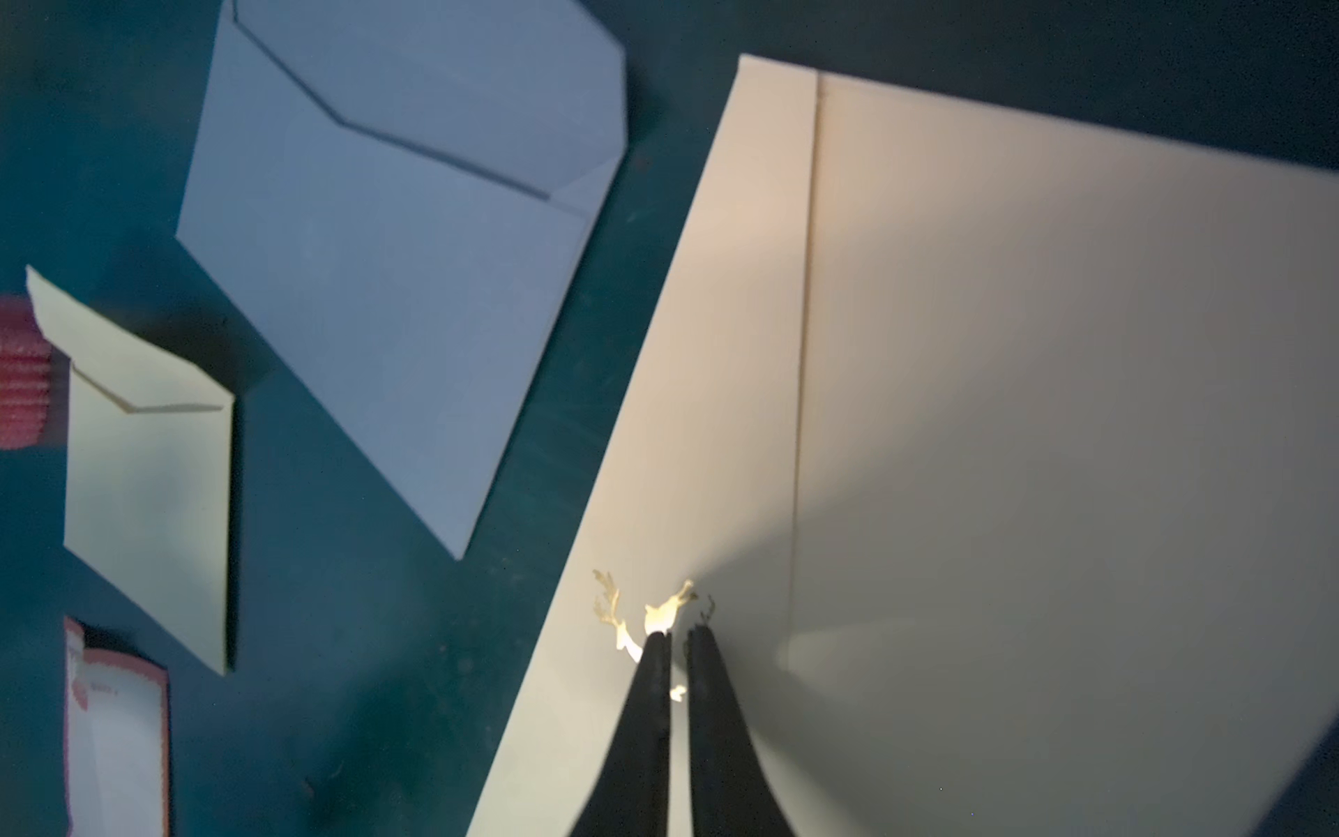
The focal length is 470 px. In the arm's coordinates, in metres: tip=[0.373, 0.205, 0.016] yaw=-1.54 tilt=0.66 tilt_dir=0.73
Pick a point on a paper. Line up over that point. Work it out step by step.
Paper: at (118, 771)
Spot straight below the gripper: (685, 647)
Offset right in the picture ≈ -0.322 m
Offset up in the picture ≈ -0.130 m
Picture right, in the arm's axes = (cos(yaw), sin(yaw)) = (cos(-1.54), sin(-1.54)) = (0.031, -1.000)
Picture up, in the arm's axes = (-sin(yaw), cos(yaw)) = (1.000, 0.031)
Move = offset right × picture right + offset up × picture up = -0.322 × (0.031, -1.000) + (-0.130) × (1.000, 0.031) = (-0.140, 0.318) m
New position = tip + move = (0.373, 0.205) + (-0.140, 0.318) = (0.233, 0.523) m
Length of the move = √((-0.140)² + 0.318²) = 0.347 m
Lined up before moving (within 0.02 m)? 0.347 ≥ 0.02, so no
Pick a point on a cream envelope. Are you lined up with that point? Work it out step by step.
Cream envelope: at (150, 411)
Spot straight below the gripper: (685, 647)
Offset right in the picture ≈ -0.274 m
Offset up in the picture ≈ 0.044 m
Picture right, in the arm's axes = (cos(yaw), sin(yaw)) = (cos(-1.54), sin(-1.54)) = (0.031, -1.000)
Picture up, in the arm's axes = (-sin(yaw), cos(yaw)) = (1.000, 0.031)
Move = offset right × picture right + offset up × picture up = -0.274 × (0.031, -1.000) + 0.044 × (1.000, 0.031) = (0.036, 0.275) m
New position = tip + move = (0.373, 0.205) + (0.036, 0.275) = (0.409, 0.480) m
Length of the move = √(0.036² + 0.275²) = 0.277 m
Lined up (within 0.02 m)? 0.277 ≥ 0.02, so no
